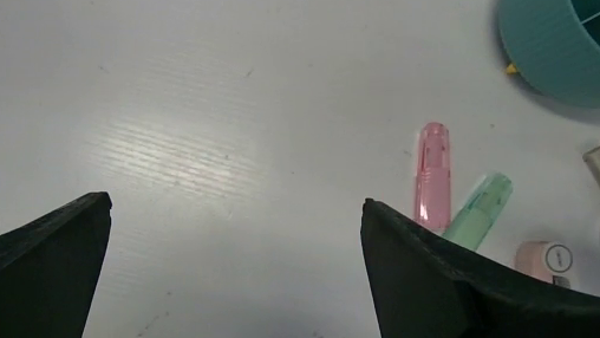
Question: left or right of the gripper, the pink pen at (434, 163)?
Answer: My answer: right.

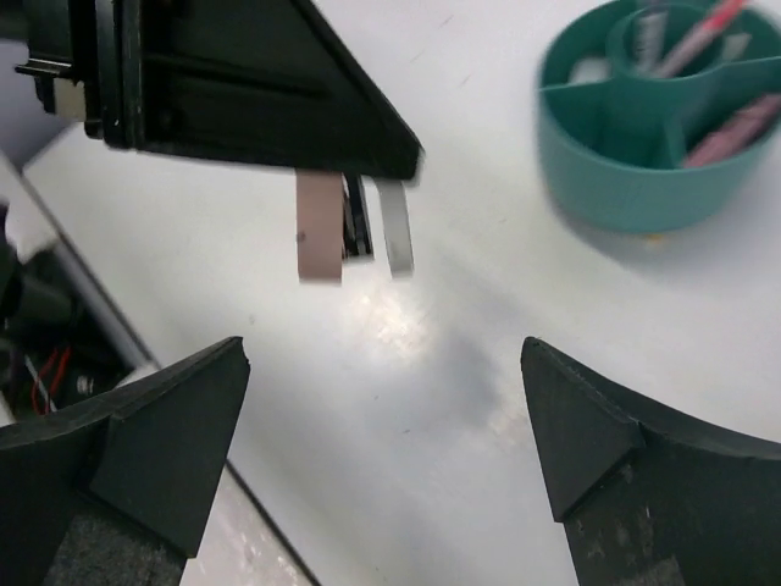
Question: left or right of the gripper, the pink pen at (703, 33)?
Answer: My answer: right.

